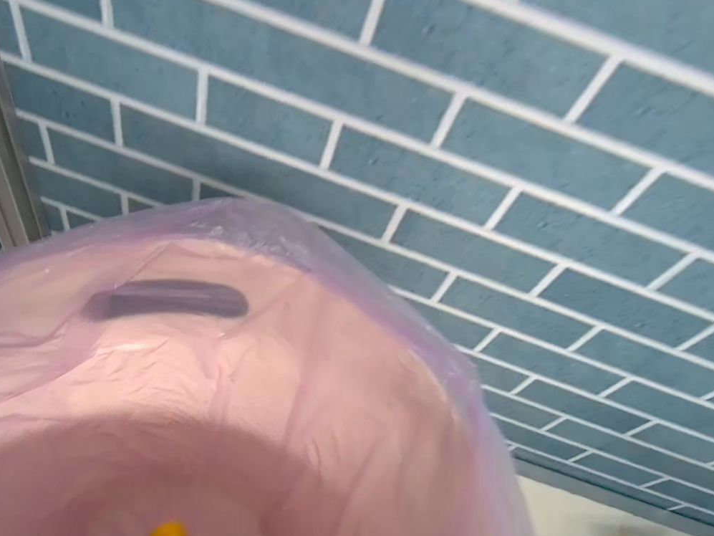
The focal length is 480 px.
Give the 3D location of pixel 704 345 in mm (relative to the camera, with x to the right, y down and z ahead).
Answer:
(268, 62, 425)

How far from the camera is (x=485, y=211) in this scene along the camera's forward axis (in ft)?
1.210

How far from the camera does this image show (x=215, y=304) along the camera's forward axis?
0.261m

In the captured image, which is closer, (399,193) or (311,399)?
(311,399)

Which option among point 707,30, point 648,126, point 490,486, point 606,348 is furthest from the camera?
point 606,348

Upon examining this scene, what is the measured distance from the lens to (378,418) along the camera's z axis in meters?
0.260

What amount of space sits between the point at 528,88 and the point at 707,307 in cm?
21.9

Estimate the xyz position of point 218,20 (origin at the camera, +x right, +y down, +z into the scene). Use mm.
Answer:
(-85, -134, 304)

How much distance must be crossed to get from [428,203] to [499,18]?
0.372 feet

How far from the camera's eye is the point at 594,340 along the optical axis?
17.35 inches

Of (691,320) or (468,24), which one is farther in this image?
(691,320)

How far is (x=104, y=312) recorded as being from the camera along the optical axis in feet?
0.774

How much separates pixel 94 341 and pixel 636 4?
12.35 inches

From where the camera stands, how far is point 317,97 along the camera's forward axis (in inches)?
12.97

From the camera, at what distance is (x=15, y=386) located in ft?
0.706

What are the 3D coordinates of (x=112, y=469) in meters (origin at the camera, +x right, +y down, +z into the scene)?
(-0.200, 0.153, 0.350)

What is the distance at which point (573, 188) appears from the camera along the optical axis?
1.144 ft

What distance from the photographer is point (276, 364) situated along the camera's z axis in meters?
0.290

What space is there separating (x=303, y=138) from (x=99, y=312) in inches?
7.10

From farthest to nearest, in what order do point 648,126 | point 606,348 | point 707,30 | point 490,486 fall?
1. point 606,348
2. point 648,126
3. point 707,30
4. point 490,486

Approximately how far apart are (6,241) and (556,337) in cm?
50.7

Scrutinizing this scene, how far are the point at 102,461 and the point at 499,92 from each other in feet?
1.178

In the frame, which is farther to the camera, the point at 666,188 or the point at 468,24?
the point at 666,188
